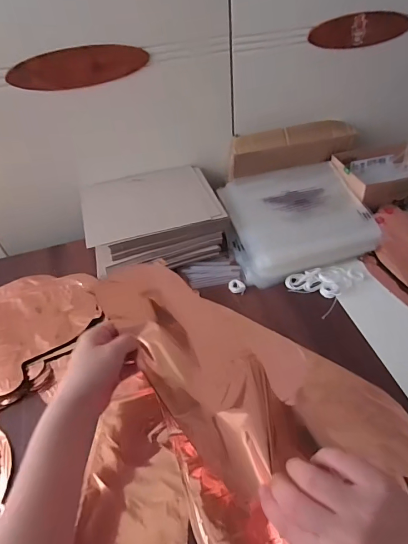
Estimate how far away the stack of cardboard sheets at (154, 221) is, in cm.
62.8
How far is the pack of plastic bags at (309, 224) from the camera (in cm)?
65.2
